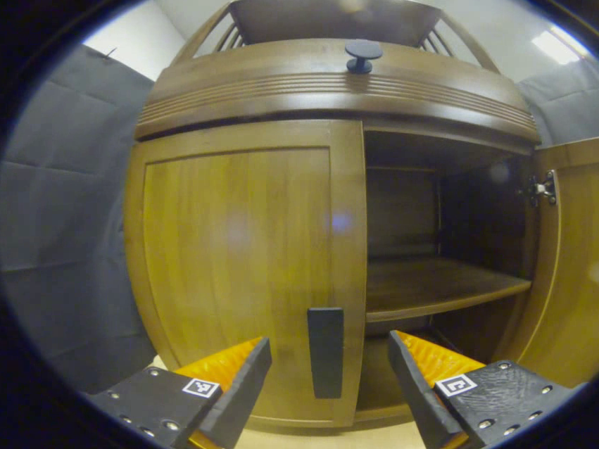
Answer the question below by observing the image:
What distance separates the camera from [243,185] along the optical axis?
0.20 m

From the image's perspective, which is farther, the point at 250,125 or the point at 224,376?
the point at 250,125

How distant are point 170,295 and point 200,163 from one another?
15.8 centimetres

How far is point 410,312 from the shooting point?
0.20m

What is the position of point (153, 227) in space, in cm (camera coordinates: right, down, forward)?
(-15.2, 0.4, 19.8)

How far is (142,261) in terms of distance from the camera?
0.20m

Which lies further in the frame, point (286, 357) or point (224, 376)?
point (286, 357)

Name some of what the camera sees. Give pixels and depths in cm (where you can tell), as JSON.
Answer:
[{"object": "shoe cabinet", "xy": [329, 100], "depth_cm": 18.3}, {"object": "wooden shelf", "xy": [435, 290]}, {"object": "round dark knob", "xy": [362, 53]}, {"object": "dark upright handle", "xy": [325, 352]}]

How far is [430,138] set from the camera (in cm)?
20.5

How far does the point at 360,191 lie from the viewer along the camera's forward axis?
18.9 cm

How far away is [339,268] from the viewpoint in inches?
7.64

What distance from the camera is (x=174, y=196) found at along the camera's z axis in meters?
0.20

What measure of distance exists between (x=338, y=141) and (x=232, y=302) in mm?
199

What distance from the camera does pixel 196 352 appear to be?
0.689 ft

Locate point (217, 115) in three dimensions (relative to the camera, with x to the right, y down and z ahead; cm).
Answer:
(-8.7, -12.6, 19.5)

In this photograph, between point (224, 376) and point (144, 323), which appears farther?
point (144, 323)

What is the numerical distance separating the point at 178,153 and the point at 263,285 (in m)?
0.17

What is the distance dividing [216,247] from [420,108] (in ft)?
0.83
